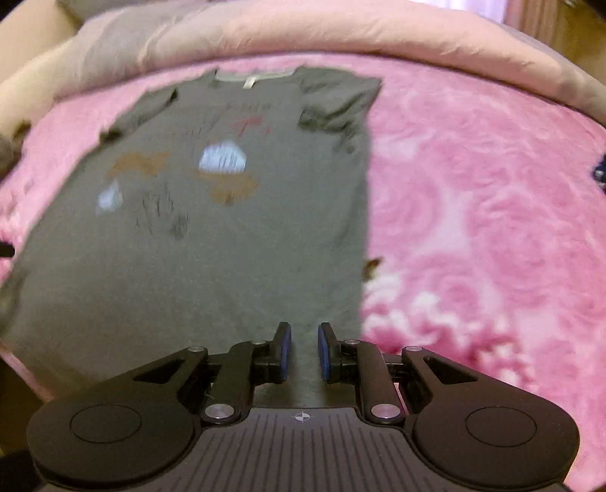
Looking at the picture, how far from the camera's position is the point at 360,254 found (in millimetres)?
204

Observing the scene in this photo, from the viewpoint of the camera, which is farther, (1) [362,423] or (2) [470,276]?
(2) [470,276]

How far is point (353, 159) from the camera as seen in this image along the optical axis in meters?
0.253

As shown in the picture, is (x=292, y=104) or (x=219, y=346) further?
(x=292, y=104)

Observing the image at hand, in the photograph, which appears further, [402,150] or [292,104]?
[292,104]

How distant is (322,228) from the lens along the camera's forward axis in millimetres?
213

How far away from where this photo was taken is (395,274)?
0.193 meters

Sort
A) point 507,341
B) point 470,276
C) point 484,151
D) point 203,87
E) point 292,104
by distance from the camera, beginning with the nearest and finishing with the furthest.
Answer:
point 507,341, point 470,276, point 484,151, point 292,104, point 203,87

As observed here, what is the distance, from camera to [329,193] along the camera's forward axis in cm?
23.2

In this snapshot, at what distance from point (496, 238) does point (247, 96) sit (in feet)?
1.240

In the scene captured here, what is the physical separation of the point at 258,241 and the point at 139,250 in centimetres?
10.9

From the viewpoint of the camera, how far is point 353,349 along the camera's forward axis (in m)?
0.099

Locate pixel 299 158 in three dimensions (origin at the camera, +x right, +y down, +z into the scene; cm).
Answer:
(0.4, -10.5, 26.4)

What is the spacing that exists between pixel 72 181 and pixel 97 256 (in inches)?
7.77

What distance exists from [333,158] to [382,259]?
11.7cm

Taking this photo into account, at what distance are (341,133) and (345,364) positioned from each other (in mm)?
260

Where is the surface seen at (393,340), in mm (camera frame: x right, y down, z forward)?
(63, 49, 169)

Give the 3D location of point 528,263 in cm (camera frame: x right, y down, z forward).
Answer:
(20.4, -0.1, 18.4)

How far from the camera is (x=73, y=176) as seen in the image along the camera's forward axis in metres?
0.312

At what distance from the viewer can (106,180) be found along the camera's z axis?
11.41 inches

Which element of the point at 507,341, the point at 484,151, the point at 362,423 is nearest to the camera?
the point at 362,423

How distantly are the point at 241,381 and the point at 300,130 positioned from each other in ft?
0.945

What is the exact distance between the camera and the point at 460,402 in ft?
0.184
